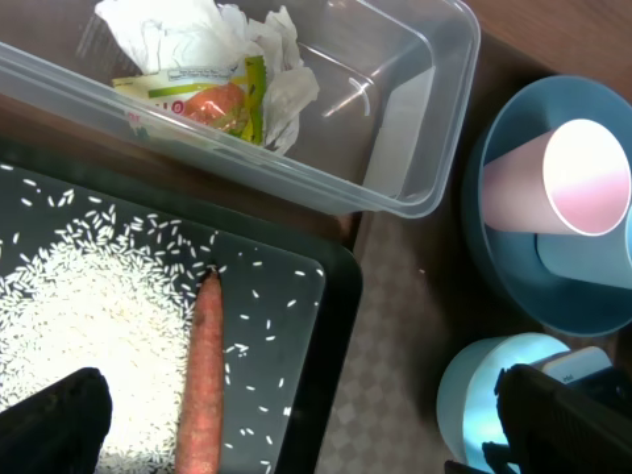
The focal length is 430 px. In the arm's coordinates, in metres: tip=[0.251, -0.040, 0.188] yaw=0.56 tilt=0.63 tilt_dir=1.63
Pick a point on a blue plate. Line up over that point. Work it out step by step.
Blue plate: pixel (582, 308)
Going straight down, the gripper lands at: (202, 314)
Gap right in the picture: about 0.298 m
Gap up in the picture: about -0.001 m
Picture right, in the arm's axes = (cos(yaw), sin(yaw)) = (cos(0.56), sin(0.56)) = (0.847, 0.531)
Picture up, in the arm's axes = (-sin(yaw), cos(yaw)) = (-0.531, 0.847)
Move = gap right * picture right + gap up * picture up = 0.298 * (0.847, 0.531) + (-0.001) * (-0.531, 0.847) = (0.253, 0.157) m
New position = tip + move = (0.251, -0.040) + (0.253, 0.157) = (0.504, 0.117) m
Length of the move = sqrt(0.253^2 + 0.157^2) = 0.298 m
Lined up before the move (within 0.02 m)? 0.298 >= 0.02, so no
